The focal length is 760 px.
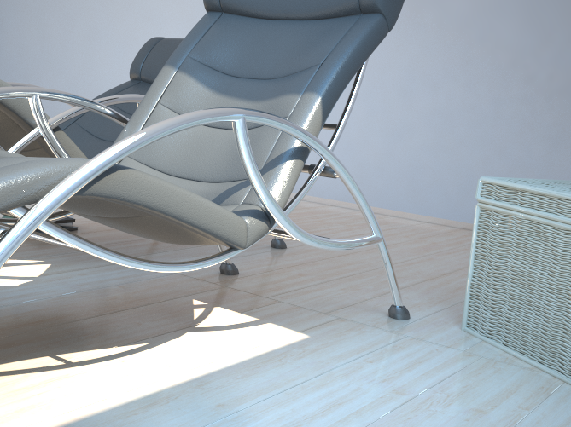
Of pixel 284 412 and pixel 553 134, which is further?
pixel 553 134

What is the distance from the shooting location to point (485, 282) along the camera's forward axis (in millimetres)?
2382

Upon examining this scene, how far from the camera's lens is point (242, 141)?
1753 mm

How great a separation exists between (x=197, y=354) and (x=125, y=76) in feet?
15.6

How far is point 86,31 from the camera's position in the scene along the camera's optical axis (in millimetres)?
6667

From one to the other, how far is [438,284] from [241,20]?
1.35 m

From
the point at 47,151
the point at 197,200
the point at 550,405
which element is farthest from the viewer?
the point at 47,151

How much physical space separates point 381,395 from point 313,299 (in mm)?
871

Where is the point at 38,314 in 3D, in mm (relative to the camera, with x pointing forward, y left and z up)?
(2307, 730, -300)

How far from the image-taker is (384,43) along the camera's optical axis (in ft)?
16.1

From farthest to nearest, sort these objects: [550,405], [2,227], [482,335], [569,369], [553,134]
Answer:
[553,134] → [482,335] → [569,369] → [550,405] → [2,227]

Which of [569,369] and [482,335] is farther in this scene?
[482,335]

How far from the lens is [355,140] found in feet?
16.8

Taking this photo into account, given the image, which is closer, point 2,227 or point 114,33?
point 2,227

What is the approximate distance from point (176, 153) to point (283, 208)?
460 millimetres

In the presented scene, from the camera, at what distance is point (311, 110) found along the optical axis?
206 cm

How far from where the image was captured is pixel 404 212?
194 inches

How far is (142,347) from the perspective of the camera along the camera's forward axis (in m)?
2.09

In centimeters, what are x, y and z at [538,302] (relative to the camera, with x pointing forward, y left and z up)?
(216, -73, -26)

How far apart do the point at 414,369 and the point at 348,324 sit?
0.41 meters

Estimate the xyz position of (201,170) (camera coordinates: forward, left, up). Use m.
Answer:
(2.19, 0.24, 0.13)

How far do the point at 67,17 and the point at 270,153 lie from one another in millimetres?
5370

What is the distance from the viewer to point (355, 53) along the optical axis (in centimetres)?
215
